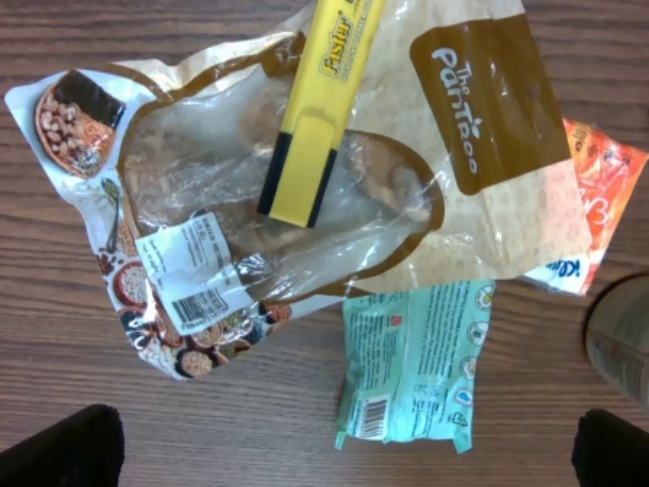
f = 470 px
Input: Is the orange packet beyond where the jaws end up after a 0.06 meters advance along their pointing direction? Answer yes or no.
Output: yes
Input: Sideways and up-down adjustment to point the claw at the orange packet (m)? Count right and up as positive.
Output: +0.118, +0.023
